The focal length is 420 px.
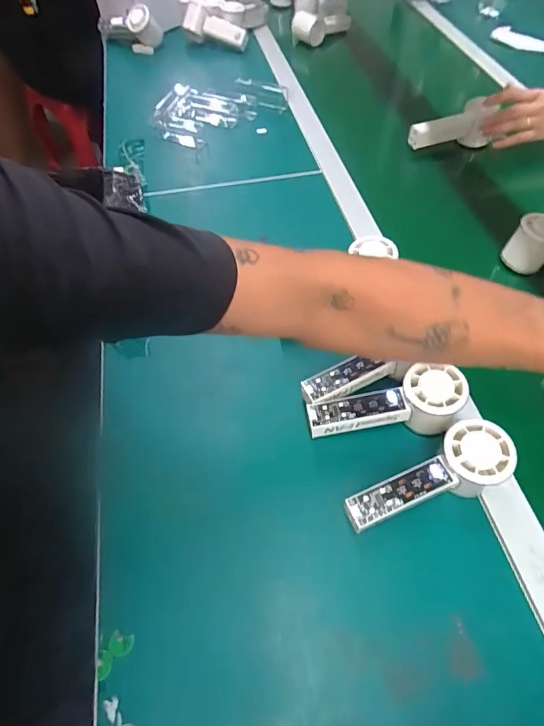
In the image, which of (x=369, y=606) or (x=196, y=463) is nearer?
(x=369, y=606)

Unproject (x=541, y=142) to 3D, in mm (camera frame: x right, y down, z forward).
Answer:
(445, -364, 699)

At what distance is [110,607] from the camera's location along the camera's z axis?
0.443 meters

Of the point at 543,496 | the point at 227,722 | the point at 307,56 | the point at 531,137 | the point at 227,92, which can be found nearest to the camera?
the point at 227,722

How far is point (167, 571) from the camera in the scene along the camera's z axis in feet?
1.521

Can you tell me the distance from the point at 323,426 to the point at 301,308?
0.156 metres

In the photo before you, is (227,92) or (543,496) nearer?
(543,496)

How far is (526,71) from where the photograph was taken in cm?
105.0

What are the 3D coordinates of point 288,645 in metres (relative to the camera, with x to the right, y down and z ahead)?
(0.016, 0.274, 0.410)

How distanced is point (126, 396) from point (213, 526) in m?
0.180

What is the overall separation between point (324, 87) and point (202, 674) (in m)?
1.219

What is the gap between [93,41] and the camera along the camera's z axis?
102.3cm

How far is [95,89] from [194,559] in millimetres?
1304

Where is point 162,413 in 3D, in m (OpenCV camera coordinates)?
(-0.128, 0.059, 0.496)

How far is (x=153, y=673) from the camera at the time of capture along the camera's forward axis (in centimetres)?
40.8

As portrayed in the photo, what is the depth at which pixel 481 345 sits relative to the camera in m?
0.301

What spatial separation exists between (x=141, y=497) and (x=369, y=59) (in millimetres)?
1195

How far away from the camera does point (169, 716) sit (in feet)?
1.247

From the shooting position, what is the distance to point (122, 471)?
490mm

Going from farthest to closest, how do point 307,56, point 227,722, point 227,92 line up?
point 307,56, point 227,92, point 227,722

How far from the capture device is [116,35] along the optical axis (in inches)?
36.84

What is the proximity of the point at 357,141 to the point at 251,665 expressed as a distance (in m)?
1.279

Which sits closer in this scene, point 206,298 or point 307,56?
point 206,298
